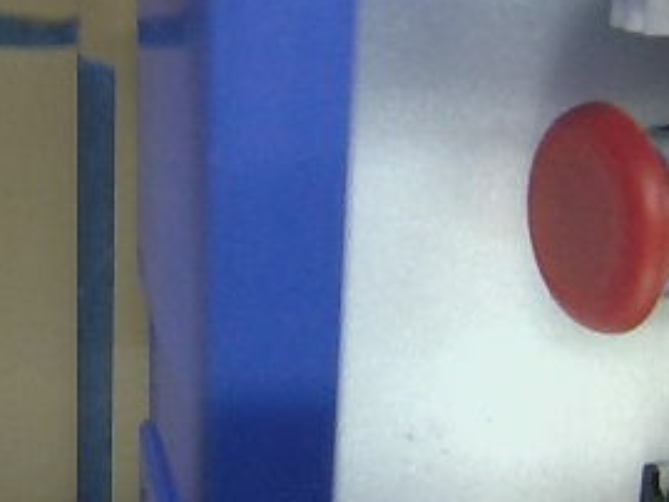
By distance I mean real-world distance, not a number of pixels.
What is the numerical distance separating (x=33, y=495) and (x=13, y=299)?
60mm

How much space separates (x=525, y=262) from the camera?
0.28m

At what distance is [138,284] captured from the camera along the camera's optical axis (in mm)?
315

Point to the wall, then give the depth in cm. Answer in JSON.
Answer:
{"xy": [272, 209], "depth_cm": 9.4}

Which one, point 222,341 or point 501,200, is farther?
point 501,200

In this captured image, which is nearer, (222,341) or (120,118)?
(222,341)

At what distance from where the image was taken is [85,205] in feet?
1.01

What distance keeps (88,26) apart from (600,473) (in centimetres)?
17.3

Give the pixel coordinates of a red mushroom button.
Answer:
(605, 214)

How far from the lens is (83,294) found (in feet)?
1.03

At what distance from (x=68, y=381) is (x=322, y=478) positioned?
231 mm

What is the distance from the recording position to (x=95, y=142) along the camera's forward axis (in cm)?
30.4

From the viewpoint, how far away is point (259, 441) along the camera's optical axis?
0.330ft

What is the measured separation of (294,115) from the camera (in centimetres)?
9.2

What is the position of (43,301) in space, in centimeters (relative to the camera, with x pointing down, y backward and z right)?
(1.4, -31.3, -8.0)

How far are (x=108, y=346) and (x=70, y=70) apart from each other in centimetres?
7.9

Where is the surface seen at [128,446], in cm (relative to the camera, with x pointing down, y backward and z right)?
(5.7, -33.1, -6.0)

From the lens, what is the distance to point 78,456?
0.33 metres
